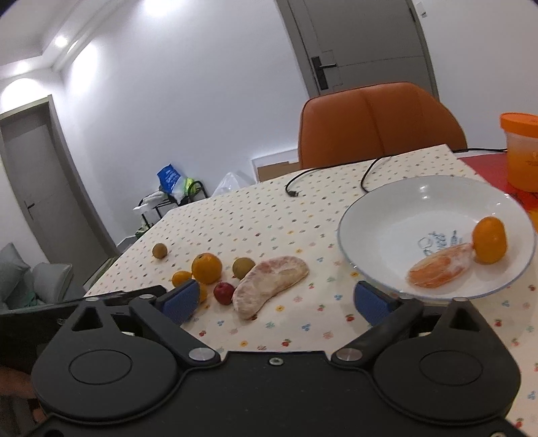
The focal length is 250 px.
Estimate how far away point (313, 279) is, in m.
0.25
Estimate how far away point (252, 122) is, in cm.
167.4
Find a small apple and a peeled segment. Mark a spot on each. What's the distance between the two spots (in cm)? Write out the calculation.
Small apple: pixel (223, 291), depth: about 25.1 cm
Peeled segment: pixel (273, 275), depth: about 25.4 cm
Gap in the image plane: about 5.6 cm
Depth gap = 25.4 - 25.1 = 0.3 cm
Total distance = sqrt(gap in the image plane^2 + depth gap^2) = sqrt(5.6^2 + 0.3^2) = 5.6 cm
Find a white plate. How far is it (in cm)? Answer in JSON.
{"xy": [406, 220], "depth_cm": 26.9}
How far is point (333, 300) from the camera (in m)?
0.22
